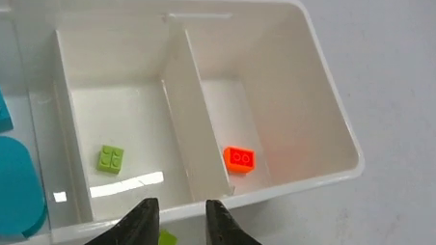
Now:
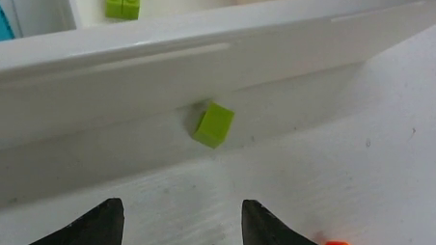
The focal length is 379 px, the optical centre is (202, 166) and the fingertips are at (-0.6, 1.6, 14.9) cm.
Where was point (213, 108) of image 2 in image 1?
[164, 234]
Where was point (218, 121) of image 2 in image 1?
[167, 243]
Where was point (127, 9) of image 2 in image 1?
[112, 169]
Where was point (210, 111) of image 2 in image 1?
[162, 236]
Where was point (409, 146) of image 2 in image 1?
out of view
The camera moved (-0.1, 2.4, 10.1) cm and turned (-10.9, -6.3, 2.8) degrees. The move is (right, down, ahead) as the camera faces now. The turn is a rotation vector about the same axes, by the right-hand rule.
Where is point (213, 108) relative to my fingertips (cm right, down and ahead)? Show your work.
Match in image 1: (164, 234)
Lens distortion: small
Without the rotation = (164, 234) rotated by (10.9, 6.3, -2.8) degrees = (208, 162)
Shift in y = 162 - 108 = 54 px
Pixels from centre = 162 - 166 = -4 px
Depth = (focal length * move down - pixels from centre * move ahead) / shift = (379 * 2.4 - (-4) * 10.1) / 54 = (909.6 - (-40.4)) / 54 = 950 / 54 = 17.6 cm
Right of the camera = (x - centre x) * depth / focal length = (213 - 202) * 17.6 / 379 = 0.5 cm
Down from the camera = (y - centre y) * depth / focal length = (108 - 166) * 17.6 / 379 = -2.7 cm
Offset = (right, down, depth) - fingertips = (0.5, -2.7, 17.6) - (-0.6, 1.6, 14.9) = (1.1, -4.3, 2.7) cm
Would the fingertips close on that exact spot? no
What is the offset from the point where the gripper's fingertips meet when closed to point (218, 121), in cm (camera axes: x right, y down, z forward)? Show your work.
Match in image 1: (167, 243)
Lens distortion: small
Without the rotation = (167, 243) rotated by (10.9, 6.3, -2.8) degrees = (211, 170)
Shift in y = 170 - 121 = 49 px
Pixels from centre = 170 - 166 = 4 px
Depth = (focal length * move down - pixels from centre * move ahead) / shift = (379 * 2.4 - 4 * 10.1) / 49 = (909.6 - 40.4) / 49 = 869.2 / 49 = 17.7 cm
Right of the camera = (x - centre x) * depth / focal length = (218 - 202) * 17.7 / 379 = 0.7 cm
Down from the camera = (y - centre y) * depth / focal length = (121 - 166) * 17.7 / 379 = -2.1 cm
Offset = (right, down, depth) - fingertips = (0.7, -2.1, 17.7) - (-0.6, 1.6, 14.9) = (1.3, -3.7, 2.8) cm
Would the fingertips close on that exact spot? no
